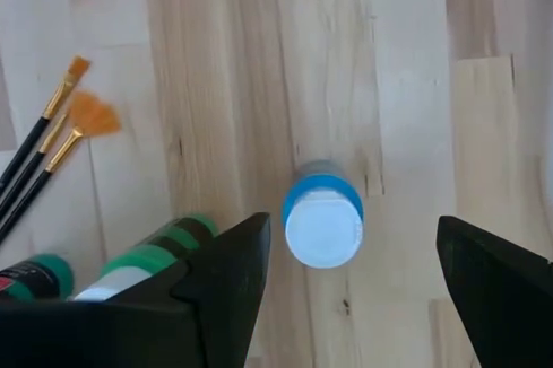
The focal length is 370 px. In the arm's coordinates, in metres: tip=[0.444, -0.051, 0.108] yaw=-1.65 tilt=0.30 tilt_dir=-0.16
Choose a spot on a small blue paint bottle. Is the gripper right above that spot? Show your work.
Small blue paint bottle: pixel (322, 203)
Going straight down, the gripper lands at: (349, 216)
Gap right in the image: about -0.009 m
Gap up in the image: about 0.004 m
Image right, in the arm's axes = (cos(yaw), sin(yaw)) = (cos(-1.65), sin(-1.65)) = (-0.079, -0.997)
Image up, in the arm's axes = (-sin(yaw), cos(yaw)) = (0.997, -0.079)
Move = gap right * image right + gap up * image up = -0.009 * (-0.079, -0.997) + 0.004 * (0.997, -0.079) = (0.005, 0.009) m
New position = tip + move = (0.444, -0.051) + (0.005, 0.009) = (0.449, -0.042) m
Distance to move = sqrt(0.005^2 + 0.009^2) = 0.010 m
Lined up (within 0.02 m)? 0.010 < 0.02, so yes
